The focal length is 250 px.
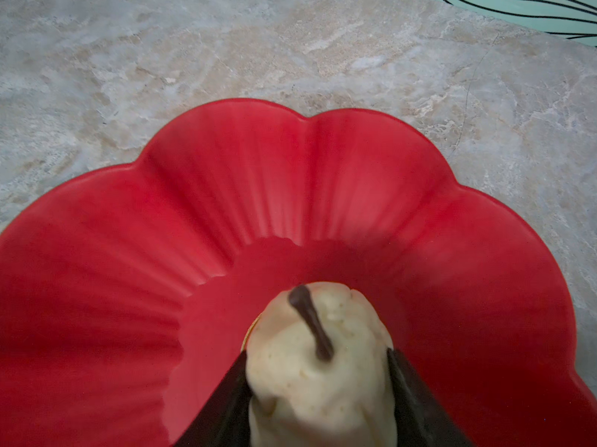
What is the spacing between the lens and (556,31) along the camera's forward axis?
0.268m

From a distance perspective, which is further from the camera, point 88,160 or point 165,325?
point 88,160

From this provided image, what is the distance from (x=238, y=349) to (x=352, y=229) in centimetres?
9.1

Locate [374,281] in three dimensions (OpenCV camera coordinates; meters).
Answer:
(0.047, 0.033, 0.152)

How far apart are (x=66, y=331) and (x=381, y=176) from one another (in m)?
0.162

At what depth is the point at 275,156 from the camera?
5.66 inches

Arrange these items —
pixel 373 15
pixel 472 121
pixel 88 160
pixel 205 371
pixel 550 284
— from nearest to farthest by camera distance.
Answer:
pixel 550 284 < pixel 205 371 < pixel 88 160 < pixel 472 121 < pixel 373 15

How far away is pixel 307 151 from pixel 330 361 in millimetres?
107

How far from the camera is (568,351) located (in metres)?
0.097

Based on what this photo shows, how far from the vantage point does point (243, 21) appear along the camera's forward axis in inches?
9.56

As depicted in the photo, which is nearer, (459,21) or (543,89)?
(543,89)

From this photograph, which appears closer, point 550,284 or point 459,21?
point 550,284

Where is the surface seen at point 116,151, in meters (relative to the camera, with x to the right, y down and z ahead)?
(-0.127, -0.048, 0.189)

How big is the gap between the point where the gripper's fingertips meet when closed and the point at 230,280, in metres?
0.078

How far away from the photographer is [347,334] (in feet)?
0.230

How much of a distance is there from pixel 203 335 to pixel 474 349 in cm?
14.1

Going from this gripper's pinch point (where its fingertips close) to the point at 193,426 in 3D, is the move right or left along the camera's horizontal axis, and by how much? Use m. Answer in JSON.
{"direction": "left", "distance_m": 0.033}

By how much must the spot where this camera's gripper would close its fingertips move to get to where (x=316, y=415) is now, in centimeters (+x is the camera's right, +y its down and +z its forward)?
(-0.3, -0.6, -3.3)

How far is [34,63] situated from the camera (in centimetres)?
21.6

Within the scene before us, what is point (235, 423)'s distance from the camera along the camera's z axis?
0.234 feet

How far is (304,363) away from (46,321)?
0.381 ft

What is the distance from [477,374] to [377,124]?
12.9 centimetres

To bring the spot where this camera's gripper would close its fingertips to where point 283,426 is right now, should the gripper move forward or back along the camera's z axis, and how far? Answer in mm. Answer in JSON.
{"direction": "back", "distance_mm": 29}

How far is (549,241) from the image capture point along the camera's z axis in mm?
168

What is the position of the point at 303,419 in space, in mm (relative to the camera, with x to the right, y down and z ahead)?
(2, 45, 62)

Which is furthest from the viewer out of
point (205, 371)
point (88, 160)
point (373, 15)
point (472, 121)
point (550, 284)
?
point (373, 15)

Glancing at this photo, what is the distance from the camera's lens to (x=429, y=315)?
5.36 inches
